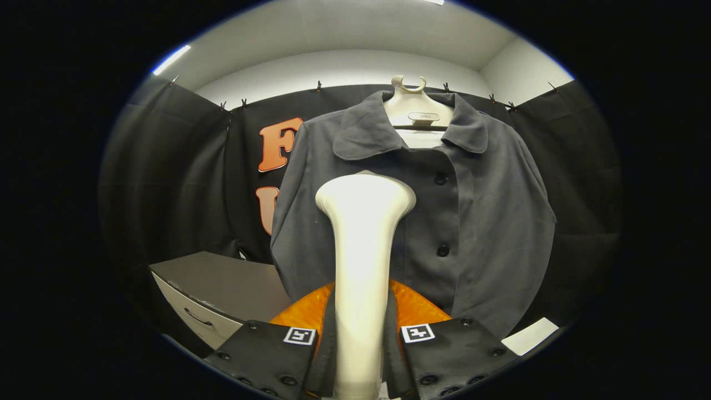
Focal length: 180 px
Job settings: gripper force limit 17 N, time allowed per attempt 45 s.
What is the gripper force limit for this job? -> The gripper force limit is 17 N.
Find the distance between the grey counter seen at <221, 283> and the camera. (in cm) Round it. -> 33 cm.
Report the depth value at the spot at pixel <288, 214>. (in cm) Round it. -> 22 cm.
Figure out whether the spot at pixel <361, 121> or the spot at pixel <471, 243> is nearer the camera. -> The spot at pixel <471, 243>.
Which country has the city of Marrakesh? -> Morocco
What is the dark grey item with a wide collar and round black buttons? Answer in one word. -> Coat
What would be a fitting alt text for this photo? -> A fisheye view from a gripper facing a dark grey garment on a white hanger, with black curtains all around.
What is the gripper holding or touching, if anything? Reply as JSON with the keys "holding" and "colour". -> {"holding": "a smooth long object with a wide, flared top", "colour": "off-white"}
